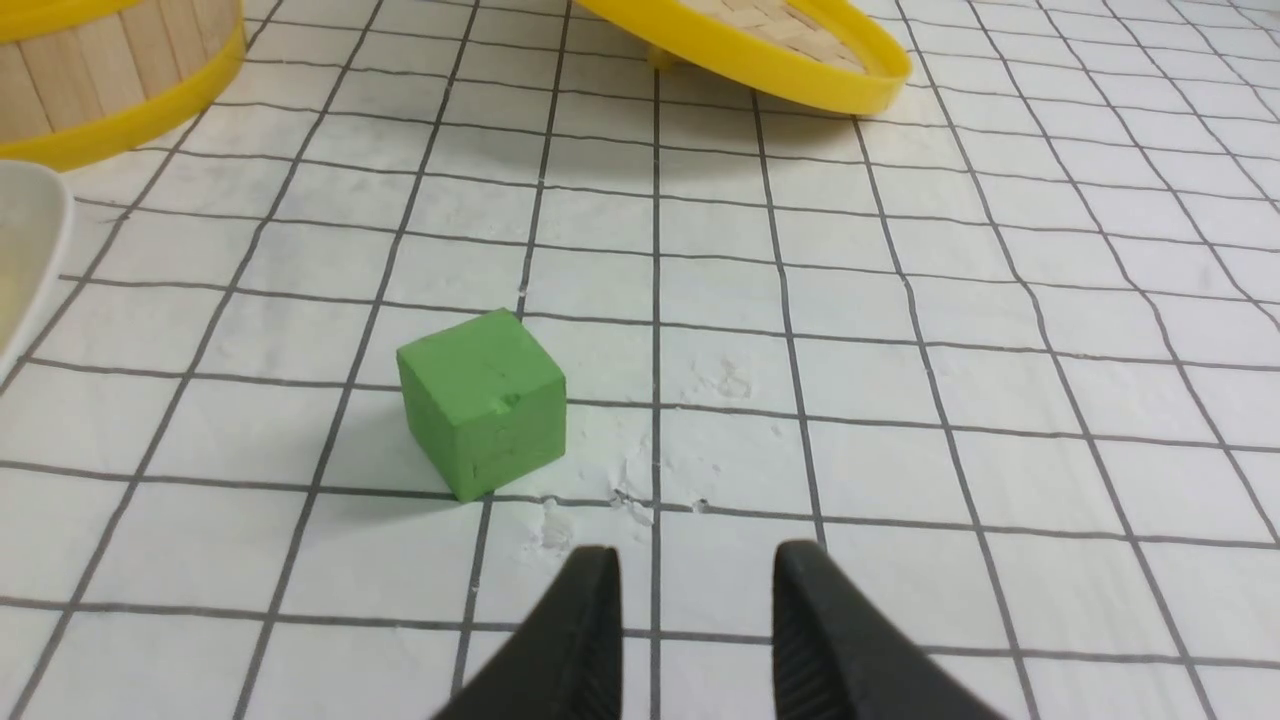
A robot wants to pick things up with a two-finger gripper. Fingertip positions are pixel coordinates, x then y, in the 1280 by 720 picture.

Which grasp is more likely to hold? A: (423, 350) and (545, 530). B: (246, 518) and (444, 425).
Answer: A

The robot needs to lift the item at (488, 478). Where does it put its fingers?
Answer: [[393, 470], [568, 392]]

